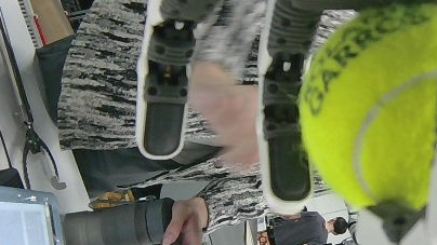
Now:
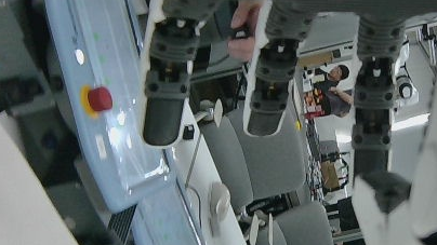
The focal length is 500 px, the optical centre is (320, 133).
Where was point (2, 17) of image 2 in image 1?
out of view
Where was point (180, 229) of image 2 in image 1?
out of view
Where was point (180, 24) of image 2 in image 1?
on the gripper
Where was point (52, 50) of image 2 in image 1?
out of view
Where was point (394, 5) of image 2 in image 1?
on the gripper
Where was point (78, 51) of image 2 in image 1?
out of view
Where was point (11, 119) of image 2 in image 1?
out of view
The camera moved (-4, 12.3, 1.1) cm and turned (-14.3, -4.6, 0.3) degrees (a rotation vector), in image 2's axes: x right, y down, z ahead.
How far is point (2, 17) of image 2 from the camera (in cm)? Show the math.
Same point in image 1: out of view, so can't triangulate
Estimated depth ≈ 53.6 cm
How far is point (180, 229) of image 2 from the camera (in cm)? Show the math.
Same point in image 1: out of view, so can't triangulate
Estimated depth ≈ 85.0 cm
